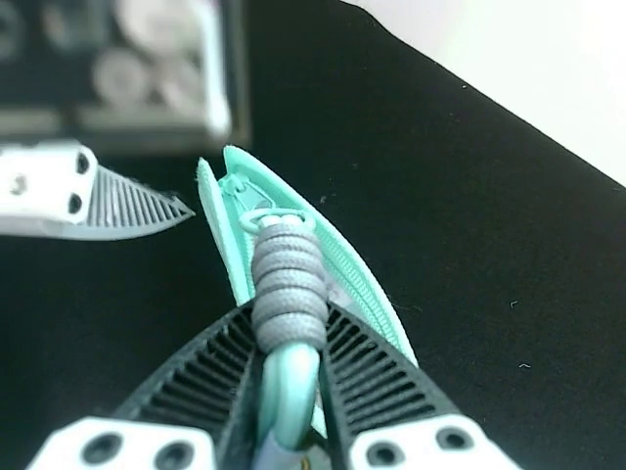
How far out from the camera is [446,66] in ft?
1.49

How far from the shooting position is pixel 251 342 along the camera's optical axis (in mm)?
111

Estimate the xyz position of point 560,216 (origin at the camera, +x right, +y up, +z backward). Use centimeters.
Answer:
(23.7, 1.2, -42.3)

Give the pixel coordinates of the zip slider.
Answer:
[256, 202]

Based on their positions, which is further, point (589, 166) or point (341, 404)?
point (589, 166)

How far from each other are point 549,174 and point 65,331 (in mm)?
459

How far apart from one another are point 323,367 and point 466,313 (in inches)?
12.18

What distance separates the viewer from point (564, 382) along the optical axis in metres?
0.36

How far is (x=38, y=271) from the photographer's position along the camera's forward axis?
14.68 inches

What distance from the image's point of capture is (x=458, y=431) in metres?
0.08

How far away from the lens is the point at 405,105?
1.542 feet

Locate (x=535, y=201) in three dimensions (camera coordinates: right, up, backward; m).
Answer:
(0.216, 0.027, -0.429)

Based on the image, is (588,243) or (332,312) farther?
(588,243)

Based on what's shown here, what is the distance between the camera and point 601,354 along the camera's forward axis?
0.37m

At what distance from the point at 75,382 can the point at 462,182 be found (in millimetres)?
376

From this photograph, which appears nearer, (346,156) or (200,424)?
(200,424)

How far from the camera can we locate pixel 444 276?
0.39 metres

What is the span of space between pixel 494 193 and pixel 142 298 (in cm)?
33.6
